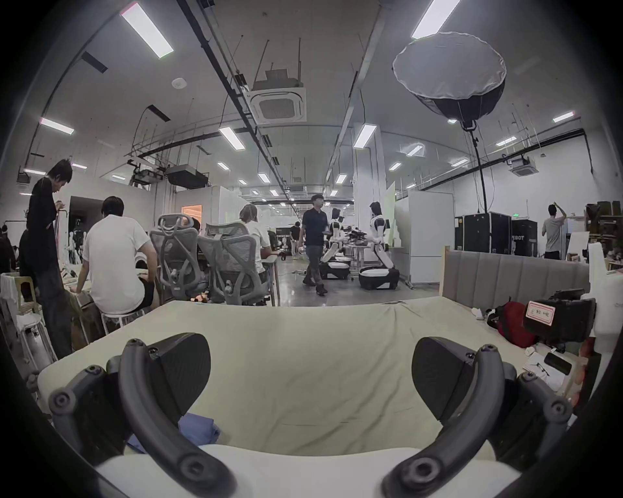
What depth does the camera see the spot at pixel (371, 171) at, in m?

It's about 5.867 m away.

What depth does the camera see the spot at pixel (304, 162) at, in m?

It's about 7.866 m away.

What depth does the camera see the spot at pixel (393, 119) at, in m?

It's about 4.836 m away.

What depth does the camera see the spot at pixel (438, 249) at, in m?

It's about 2.944 m away.

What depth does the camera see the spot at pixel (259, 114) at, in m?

It's about 2.784 m away.

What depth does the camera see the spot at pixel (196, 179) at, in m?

It's about 5.790 m away.

